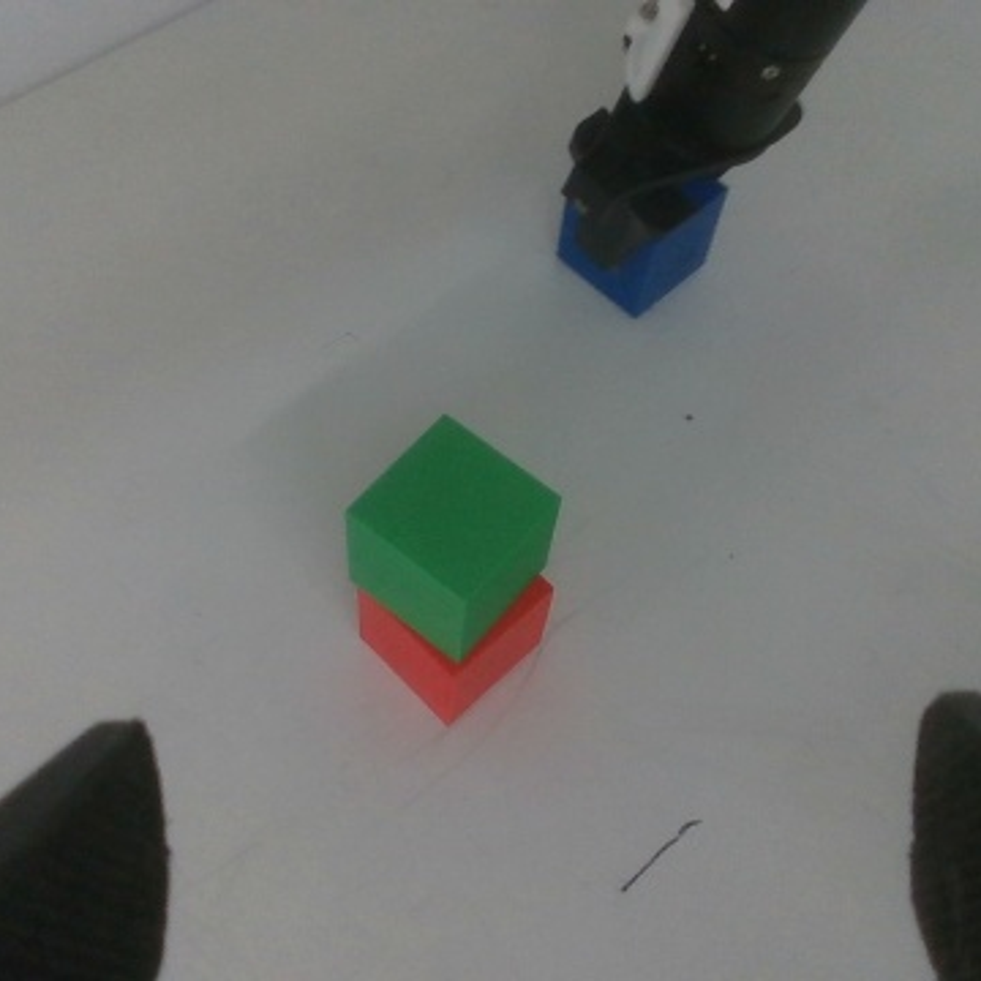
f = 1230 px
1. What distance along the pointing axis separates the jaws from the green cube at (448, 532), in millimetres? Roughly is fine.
About 247 mm.
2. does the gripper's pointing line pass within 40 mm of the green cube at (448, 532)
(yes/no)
No.
